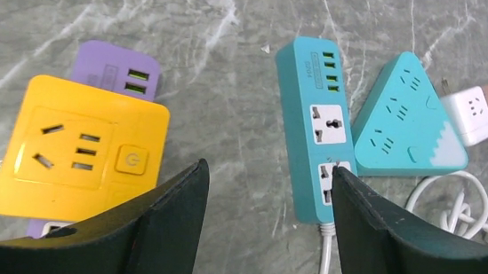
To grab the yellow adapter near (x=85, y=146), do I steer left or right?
left
